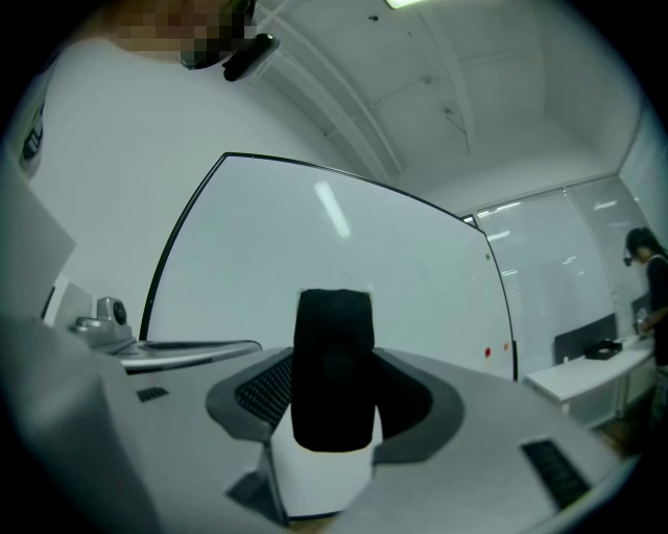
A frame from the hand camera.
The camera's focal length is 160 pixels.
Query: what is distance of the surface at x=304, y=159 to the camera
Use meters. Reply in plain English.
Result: Looking through the camera, the surface at x=304, y=159 is about 1.24 meters away.
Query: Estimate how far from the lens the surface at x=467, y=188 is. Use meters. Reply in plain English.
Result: In this image, the depth of the surface at x=467, y=188 is roughly 1.49 meters.
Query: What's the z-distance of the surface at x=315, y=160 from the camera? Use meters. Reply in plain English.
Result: The surface at x=315, y=160 has a depth from the camera of 1.39 meters.
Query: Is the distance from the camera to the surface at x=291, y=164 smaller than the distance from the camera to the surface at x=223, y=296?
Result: no
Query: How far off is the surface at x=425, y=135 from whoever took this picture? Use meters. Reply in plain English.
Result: The camera is separated from the surface at x=425, y=135 by 1.66 meters.
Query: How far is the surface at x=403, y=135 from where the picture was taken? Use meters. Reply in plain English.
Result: Judging by eye, the surface at x=403, y=135 is 1.71 meters from the camera.
